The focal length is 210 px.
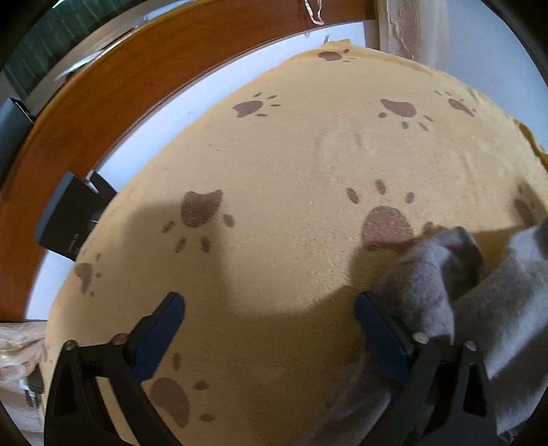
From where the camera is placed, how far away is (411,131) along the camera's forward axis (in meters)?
0.154

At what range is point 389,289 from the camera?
0.099m

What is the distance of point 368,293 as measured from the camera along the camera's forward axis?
9.6cm

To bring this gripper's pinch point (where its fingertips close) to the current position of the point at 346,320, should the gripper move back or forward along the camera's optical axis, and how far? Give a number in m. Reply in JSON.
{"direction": "back", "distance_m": 0.023}

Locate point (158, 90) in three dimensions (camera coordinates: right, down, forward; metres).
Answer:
(-0.138, -0.173, 0.189)

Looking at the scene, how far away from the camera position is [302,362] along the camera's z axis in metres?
0.103

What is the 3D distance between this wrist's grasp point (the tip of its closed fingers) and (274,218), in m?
0.048

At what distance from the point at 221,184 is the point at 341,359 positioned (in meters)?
0.161

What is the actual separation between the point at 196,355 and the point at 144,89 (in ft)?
0.909

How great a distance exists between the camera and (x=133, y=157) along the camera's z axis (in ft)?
0.728

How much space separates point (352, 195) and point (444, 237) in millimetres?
73

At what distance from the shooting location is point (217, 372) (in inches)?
4.35

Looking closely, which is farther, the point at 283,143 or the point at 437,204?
the point at 283,143

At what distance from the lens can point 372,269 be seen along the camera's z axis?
0.116m

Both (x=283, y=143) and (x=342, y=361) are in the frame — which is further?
(x=283, y=143)

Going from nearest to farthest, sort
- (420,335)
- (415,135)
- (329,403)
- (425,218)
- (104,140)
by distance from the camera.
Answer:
(420,335) < (329,403) < (425,218) < (415,135) < (104,140)

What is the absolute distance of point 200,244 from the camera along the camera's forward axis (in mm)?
156

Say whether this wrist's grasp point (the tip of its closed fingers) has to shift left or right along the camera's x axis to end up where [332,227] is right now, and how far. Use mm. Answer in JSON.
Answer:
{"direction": "right", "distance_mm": 41}

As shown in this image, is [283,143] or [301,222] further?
[283,143]

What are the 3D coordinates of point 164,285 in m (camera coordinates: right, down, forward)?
(-0.083, 0.043, 0.148)

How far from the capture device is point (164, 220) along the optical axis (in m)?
0.178

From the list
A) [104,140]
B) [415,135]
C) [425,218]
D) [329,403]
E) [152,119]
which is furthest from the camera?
[152,119]

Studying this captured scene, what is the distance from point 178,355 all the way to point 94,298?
0.136 m

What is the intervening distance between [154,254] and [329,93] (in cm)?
25.8

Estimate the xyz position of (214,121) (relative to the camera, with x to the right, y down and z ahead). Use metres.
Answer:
(-0.069, -0.137, 0.232)

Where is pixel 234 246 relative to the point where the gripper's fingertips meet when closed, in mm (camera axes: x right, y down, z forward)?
(-24, -24, 17)

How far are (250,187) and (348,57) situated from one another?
0.316 metres
